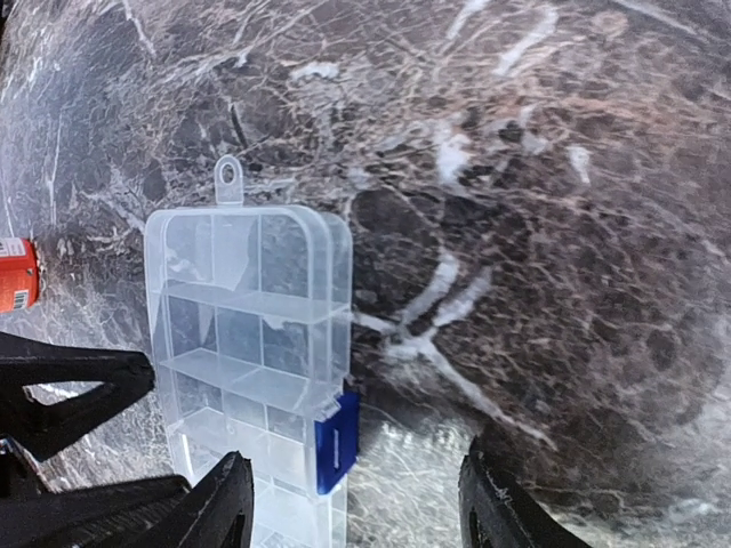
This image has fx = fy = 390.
Prompt: Give a pixel on a blue latch, and its distance along the optical axis in cm.
Response: (335, 440), 9.8 cm

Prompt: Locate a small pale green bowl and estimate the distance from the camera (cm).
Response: Not in frame

